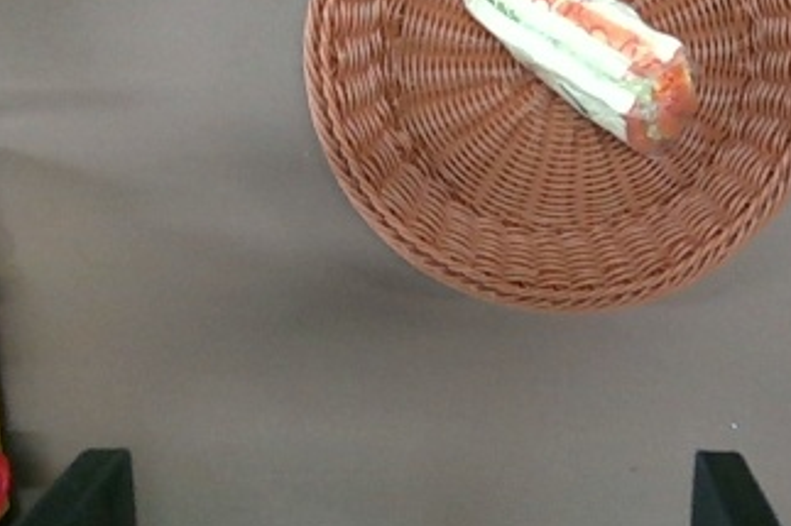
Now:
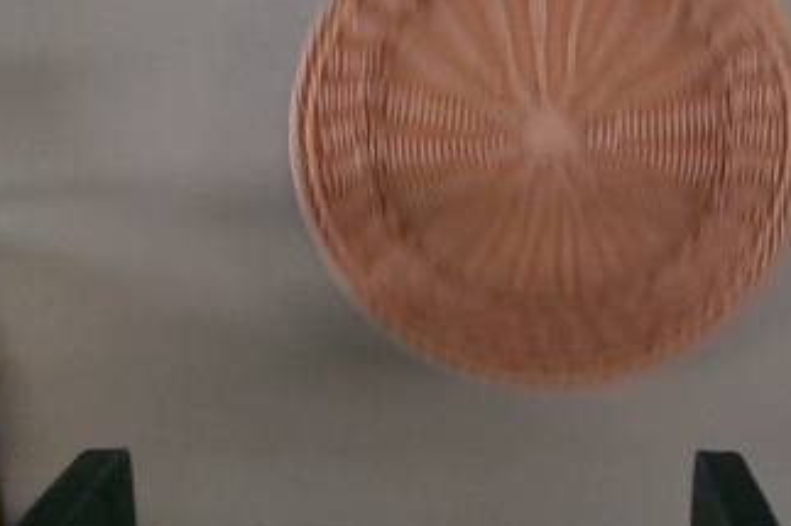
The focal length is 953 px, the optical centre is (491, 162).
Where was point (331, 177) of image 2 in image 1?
[345, 96]
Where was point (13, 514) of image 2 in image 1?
[16, 428]
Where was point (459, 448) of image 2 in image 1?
[463, 371]
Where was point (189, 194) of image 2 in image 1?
[199, 107]
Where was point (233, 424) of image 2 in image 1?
[239, 340]
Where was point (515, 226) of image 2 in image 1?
[528, 149]
